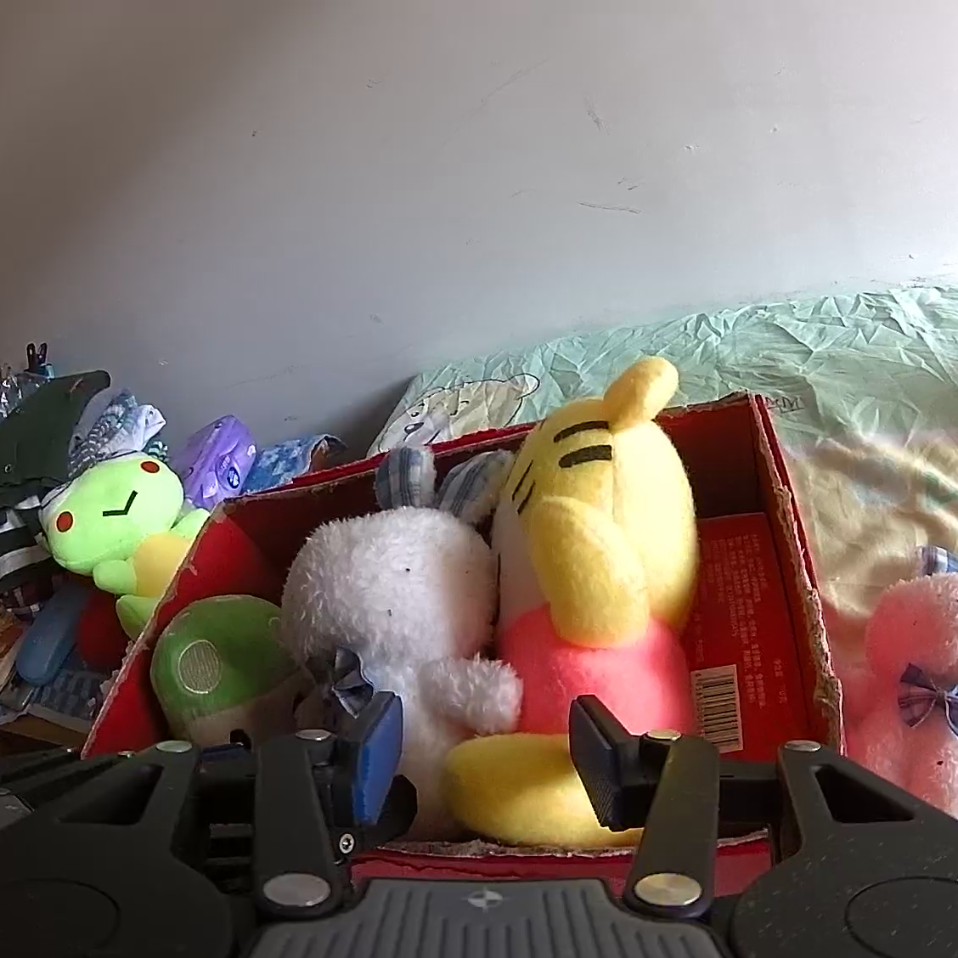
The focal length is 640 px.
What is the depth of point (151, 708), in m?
0.271
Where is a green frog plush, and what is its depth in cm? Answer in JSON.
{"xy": [122, 526], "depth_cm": 47.7}
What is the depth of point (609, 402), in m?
0.208
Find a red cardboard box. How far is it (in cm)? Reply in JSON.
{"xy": [245, 549], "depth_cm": 35.6}
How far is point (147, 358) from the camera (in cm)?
76.7
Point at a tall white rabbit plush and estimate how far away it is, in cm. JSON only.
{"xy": [391, 595], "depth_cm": 19.5}
